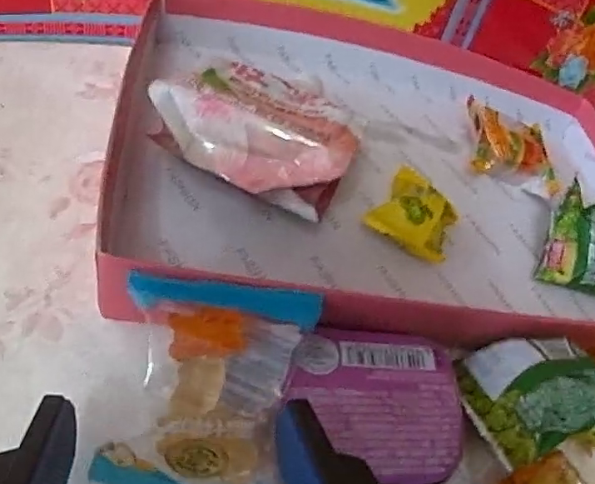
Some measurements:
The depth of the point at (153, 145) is 19.5 cm.
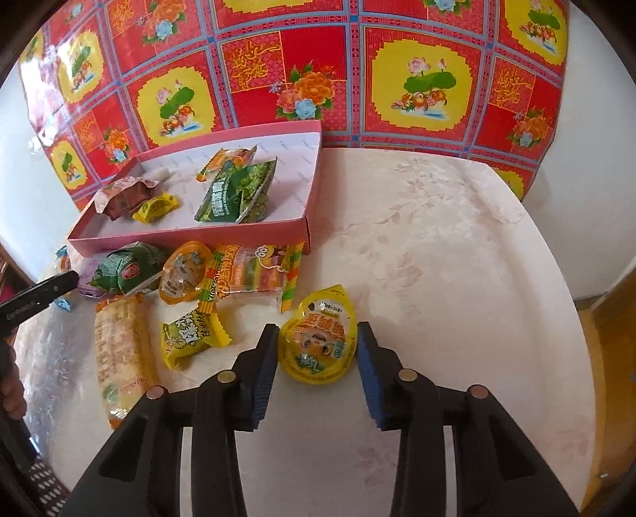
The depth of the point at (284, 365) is 10.8 cm.
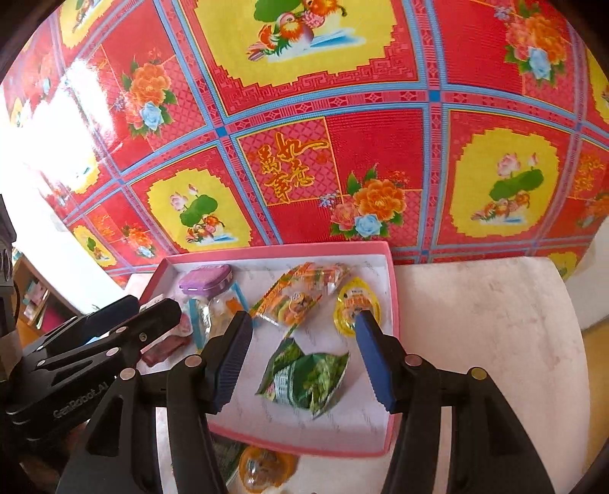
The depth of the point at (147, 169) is 17.7 cm.
